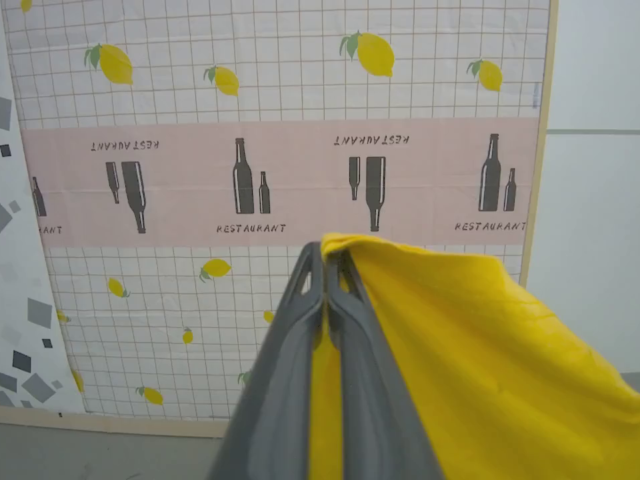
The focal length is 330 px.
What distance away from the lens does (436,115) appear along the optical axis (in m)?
0.732

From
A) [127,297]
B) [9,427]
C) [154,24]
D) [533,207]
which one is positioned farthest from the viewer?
[9,427]

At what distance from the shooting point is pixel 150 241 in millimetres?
814

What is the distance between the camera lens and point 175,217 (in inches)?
31.36

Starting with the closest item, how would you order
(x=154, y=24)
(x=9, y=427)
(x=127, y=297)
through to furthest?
(x=154, y=24)
(x=127, y=297)
(x=9, y=427)

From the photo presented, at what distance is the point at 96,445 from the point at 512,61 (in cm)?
152.4

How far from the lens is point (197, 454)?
0.930 m

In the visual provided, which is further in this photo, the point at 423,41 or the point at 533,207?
the point at 533,207

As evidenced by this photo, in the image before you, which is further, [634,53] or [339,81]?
[634,53]

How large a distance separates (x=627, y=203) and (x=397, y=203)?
0.713 m

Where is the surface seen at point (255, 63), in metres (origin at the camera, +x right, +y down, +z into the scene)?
(-0.143, -0.392, 0.700)

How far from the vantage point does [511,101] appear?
28.45 inches

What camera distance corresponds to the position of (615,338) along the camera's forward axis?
1041 millimetres

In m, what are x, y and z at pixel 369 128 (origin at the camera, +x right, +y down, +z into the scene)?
(0.114, -0.258, 0.740)

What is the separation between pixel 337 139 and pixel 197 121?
32.8 centimetres

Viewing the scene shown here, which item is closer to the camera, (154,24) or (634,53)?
(154,24)

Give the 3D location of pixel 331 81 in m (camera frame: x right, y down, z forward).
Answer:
(0.025, -0.355, 0.712)

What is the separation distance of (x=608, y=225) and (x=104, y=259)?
1411mm

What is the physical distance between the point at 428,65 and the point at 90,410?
1.336m

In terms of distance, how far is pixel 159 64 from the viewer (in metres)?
0.698

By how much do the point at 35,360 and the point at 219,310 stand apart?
0.594 meters

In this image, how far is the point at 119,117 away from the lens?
73.0 centimetres

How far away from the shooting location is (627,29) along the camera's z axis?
0.774 m
